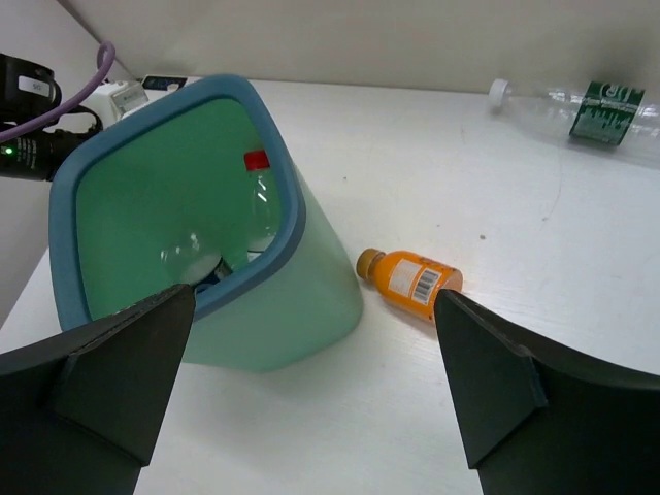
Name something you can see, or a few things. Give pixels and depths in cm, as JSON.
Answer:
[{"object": "red cap", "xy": [256, 160], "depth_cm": 40.8}, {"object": "green-label bottle", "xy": [598, 108], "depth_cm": 45.0}]

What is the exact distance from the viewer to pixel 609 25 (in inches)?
17.08

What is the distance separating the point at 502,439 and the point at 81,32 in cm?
94.3

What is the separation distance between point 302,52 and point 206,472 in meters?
0.60

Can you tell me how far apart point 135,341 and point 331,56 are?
597 mm

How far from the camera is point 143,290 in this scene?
416 mm

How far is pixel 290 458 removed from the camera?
18.19 inches

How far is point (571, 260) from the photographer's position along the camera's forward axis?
45.1 centimetres

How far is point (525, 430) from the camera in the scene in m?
0.08

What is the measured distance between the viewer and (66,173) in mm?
355

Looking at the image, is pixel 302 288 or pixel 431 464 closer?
pixel 302 288

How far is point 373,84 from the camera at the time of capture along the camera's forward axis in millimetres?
631

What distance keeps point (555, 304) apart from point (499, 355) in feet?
1.33

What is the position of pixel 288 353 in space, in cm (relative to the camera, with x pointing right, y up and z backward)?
(-4.6, -10.9, -44.3)

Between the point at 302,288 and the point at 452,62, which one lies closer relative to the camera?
the point at 302,288

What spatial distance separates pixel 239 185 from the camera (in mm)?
447

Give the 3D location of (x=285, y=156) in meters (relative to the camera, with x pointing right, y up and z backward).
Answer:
(-0.033, 0.070, -0.291)

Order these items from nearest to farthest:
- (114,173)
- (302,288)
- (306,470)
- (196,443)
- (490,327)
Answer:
(490,327) → (302,288) → (114,173) → (306,470) → (196,443)
